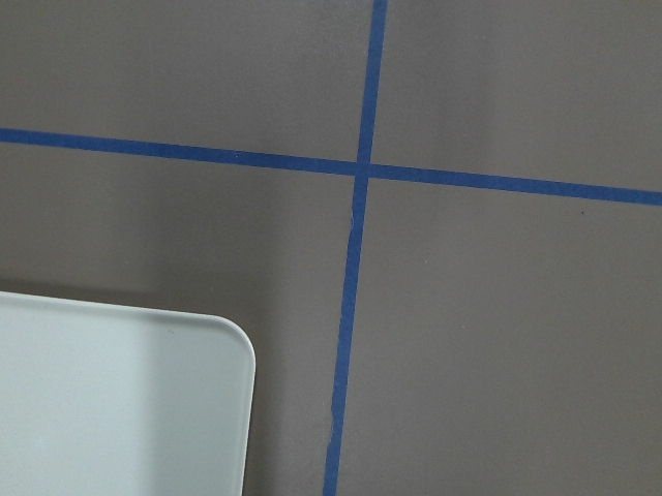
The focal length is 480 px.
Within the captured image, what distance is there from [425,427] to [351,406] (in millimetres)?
58

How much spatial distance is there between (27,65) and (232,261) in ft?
0.68

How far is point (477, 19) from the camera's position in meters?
0.35

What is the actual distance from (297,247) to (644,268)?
0.852 ft

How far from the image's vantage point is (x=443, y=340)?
0.36 metres

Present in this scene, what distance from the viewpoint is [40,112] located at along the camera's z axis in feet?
1.14

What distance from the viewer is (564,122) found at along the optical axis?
35.1 cm

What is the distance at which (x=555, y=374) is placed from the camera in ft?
1.17

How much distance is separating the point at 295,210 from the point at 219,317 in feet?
0.32

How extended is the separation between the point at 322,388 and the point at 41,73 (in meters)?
0.31

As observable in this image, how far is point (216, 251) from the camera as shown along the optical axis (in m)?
0.35

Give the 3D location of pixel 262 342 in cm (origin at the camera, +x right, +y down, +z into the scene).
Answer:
(-5.1, 7.2, 35.5)

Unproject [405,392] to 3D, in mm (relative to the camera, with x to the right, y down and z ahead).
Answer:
(56, 109, 357)

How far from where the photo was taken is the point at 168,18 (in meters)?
0.35

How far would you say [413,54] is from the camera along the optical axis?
348 mm

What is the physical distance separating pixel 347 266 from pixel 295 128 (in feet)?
0.35

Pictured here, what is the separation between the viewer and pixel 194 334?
35.1 cm

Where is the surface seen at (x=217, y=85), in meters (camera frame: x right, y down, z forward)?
(-0.083, -0.118, 0.348)
